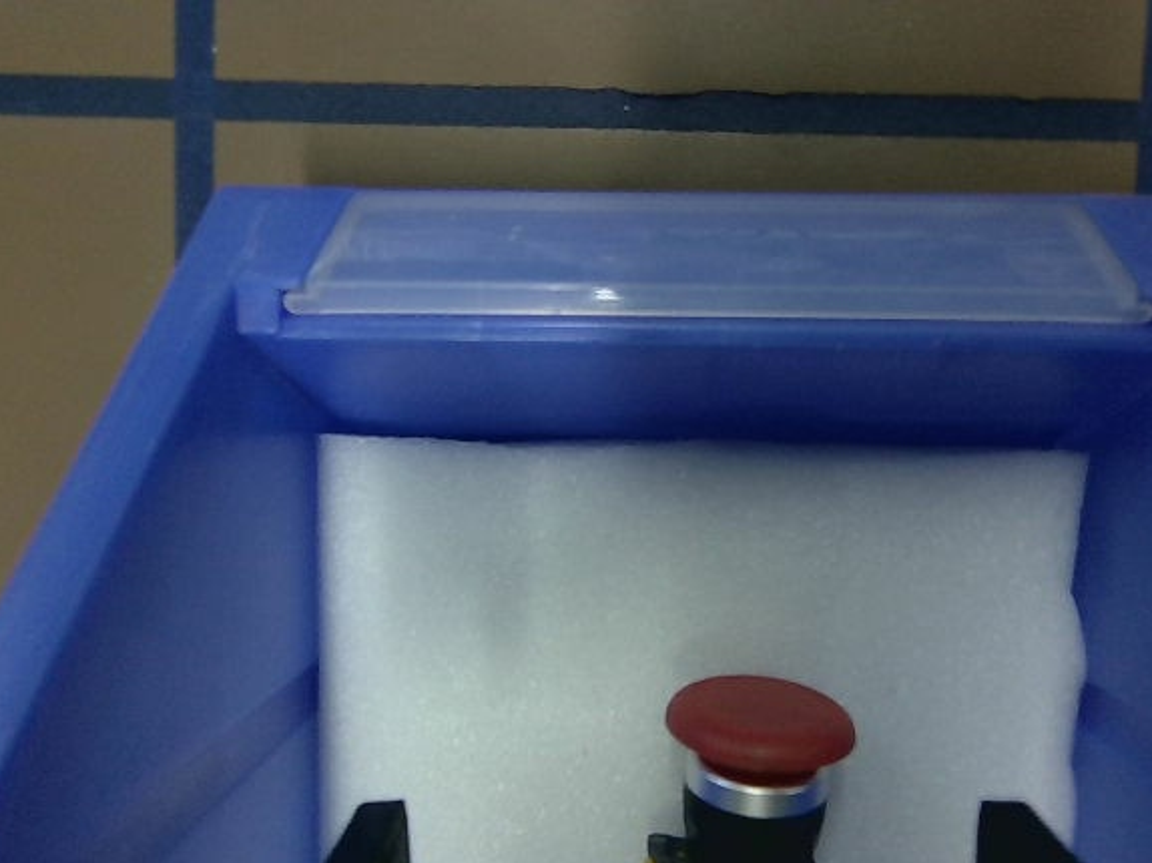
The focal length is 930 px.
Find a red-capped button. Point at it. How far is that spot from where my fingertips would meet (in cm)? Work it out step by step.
Where the fingertips would meet: at (701, 819), depth: about 16.0 cm
Red-capped button: at (765, 731), depth: about 17.9 cm
Forward = object depth - fingertip depth = 17.9 - 16.0 = 1.9 cm
Right of the fingertips: about 1.4 cm
Down from the fingertips: about -1.0 cm
Total distance = sqrt(forward^2 + right^2 + down^2) = sqrt(1.9^2 + 1.4^2 + (-1.0)^2) = 2.6 cm
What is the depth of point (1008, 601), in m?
0.207
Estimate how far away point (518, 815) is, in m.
0.214
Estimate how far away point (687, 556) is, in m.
0.208
